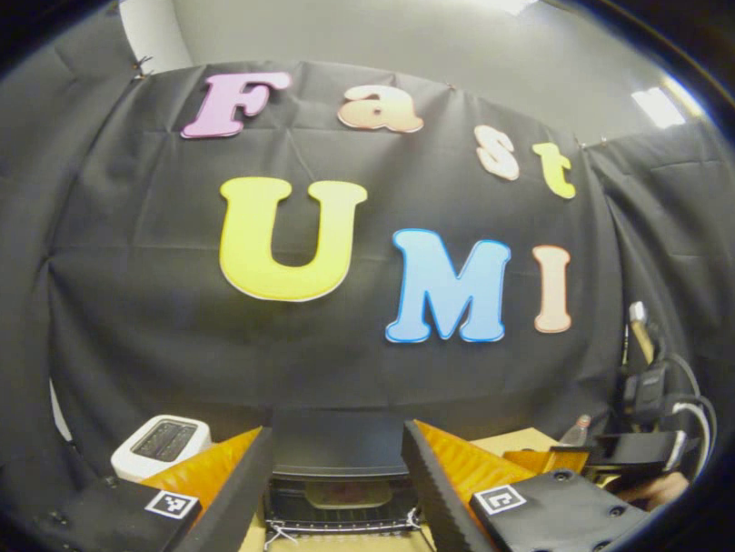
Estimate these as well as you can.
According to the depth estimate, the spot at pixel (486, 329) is 77 cm from the camera.
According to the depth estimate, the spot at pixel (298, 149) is 69 cm from the camera.
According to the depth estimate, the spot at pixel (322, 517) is 34 cm from the camera.
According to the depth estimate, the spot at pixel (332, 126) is 72 cm from the camera.
